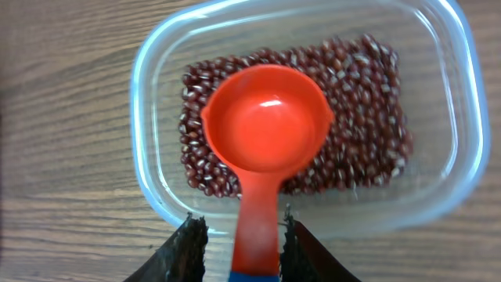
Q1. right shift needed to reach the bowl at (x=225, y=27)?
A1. No

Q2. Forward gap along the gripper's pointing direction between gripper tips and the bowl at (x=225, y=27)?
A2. 14.8 cm.

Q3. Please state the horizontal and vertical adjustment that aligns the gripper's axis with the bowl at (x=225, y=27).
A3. Left: 2.0 cm; up: 6.8 cm.

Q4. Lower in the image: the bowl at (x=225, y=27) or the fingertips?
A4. The fingertips.

